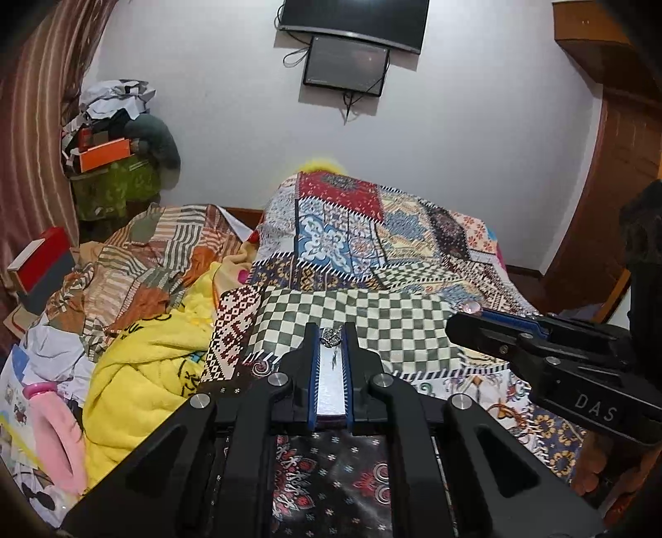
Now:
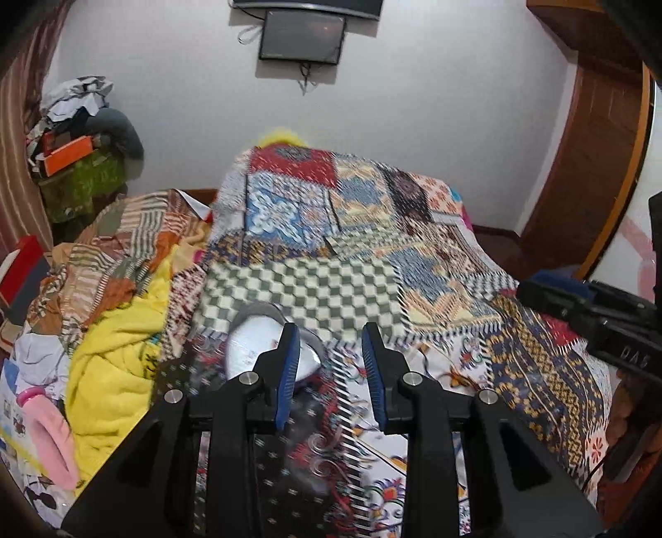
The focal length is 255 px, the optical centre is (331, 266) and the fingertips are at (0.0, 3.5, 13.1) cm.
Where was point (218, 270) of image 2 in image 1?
[275, 293]
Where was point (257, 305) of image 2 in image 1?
[320, 332]
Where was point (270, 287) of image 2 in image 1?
[332, 315]
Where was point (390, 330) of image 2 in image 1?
[447, 363]
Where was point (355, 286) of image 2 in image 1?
[415, 320]
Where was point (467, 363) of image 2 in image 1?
[512, 395]
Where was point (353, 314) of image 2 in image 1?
[414, 347]
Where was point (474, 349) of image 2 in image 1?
[518, 383]
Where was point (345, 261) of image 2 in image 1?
[404, 295]
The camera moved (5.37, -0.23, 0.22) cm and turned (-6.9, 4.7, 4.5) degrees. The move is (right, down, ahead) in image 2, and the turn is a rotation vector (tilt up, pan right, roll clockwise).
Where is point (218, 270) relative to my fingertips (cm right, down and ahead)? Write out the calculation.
Same point in image 1: (275, 293)
Lens distortion: too large to triangulate
Estimated depth ~ 31.1 cm
Right of the camera ~ -14.9 cm
Down from the camera ~ 0.6 cm
From the fingertips = (right, down, depth) - fingertips = (-14.9, 0.6, 31.1) - (0.0, 3.5, 13.1) = (-14.9, -2.9, 18.0) cm
Between the fingers? no
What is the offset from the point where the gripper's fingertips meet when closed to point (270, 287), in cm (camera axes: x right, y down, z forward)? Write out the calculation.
Same point in image 1: (332, 315)
Lens distortion: small
Corrected for the turn = (332, 315) rotated by (6.9, -4.7, -4.5) degrees = (314, 284)
Disparity in x = 314 - 270 = 44 px
Pixels from centre = 314 - 331 = -17 px
Depth = (focal length * move right - pixels from centre * move ahead) / disparity = (255 * 5.37 - (-17) * 0.22) / 44 = (1369.35 - (-3.74)) / 44 = 1373.09 / 44 = 31.2 cm
Right of the camera ~ -7.6 cm
Down from the camera ~ 2.6 cm
From the fingertips = (right, down, depth) - fingertips = (-7.6, 2.6, 31.2) - (0.0, 3.5, 13.1) = (-7.6, -0.9, 18.1) cm
Between the fingers? no
